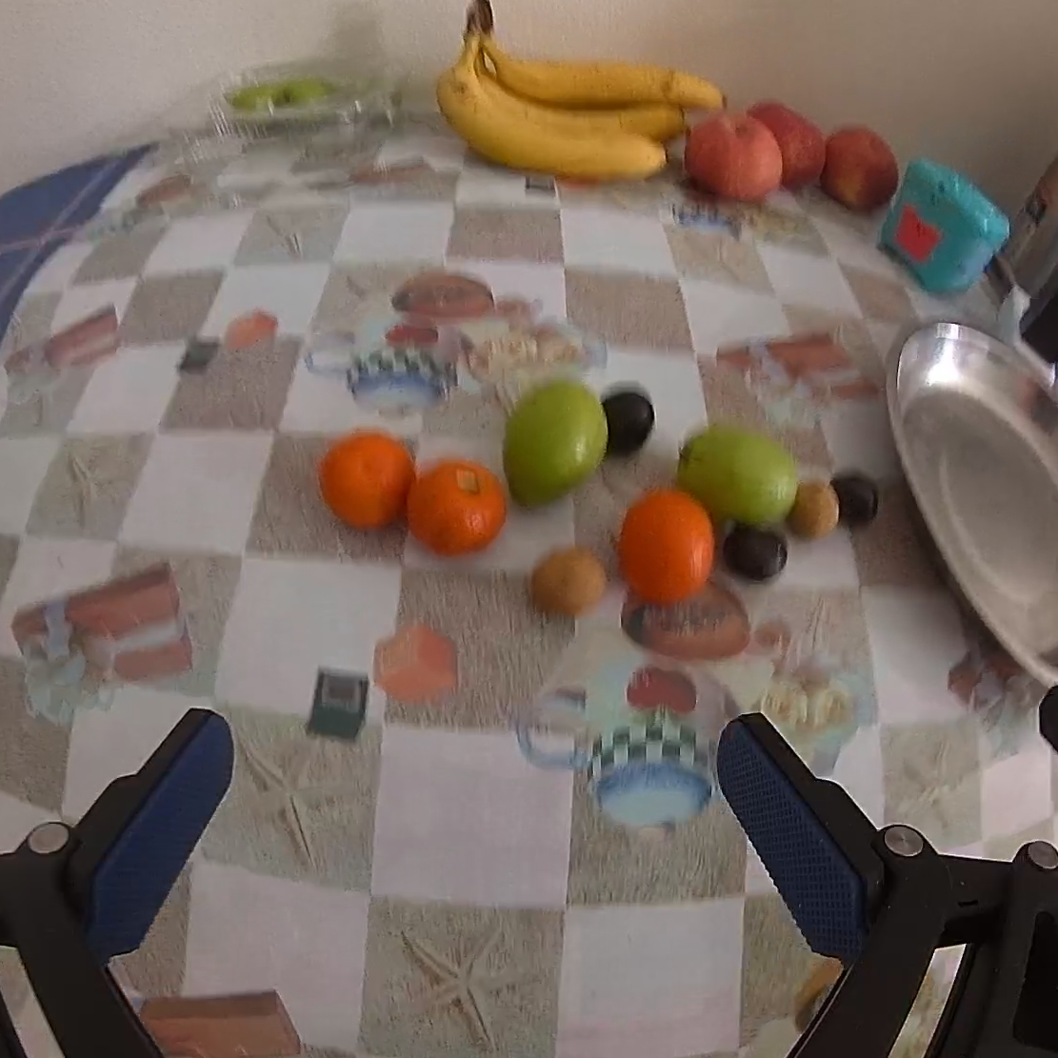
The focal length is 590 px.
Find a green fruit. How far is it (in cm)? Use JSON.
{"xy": [557, 428], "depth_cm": 21.2}
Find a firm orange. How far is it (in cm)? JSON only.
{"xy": [668, 530], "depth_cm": 19.1}
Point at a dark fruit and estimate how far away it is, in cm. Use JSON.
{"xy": [631, 419], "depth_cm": 22.9}
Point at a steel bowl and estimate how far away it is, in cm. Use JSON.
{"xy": [965, 415], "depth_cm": 26.1}
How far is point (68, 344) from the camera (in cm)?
28.8
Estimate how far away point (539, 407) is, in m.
0.22
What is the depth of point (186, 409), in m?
0.26
